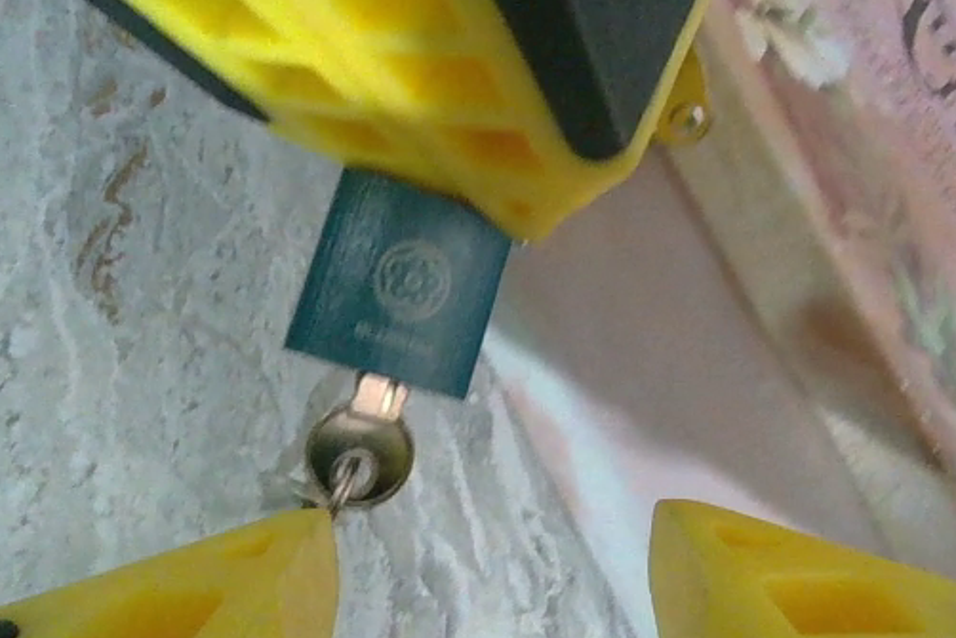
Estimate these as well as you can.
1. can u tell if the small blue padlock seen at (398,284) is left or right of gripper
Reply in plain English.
I'd say left.
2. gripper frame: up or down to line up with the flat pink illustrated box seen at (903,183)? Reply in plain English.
Move the gripper up.
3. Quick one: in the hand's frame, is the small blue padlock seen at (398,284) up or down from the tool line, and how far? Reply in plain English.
The gripper should go 1.2 inches up.
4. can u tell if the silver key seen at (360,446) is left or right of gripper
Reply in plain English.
I'd say left.
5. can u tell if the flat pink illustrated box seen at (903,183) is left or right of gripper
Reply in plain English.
I'd say right.
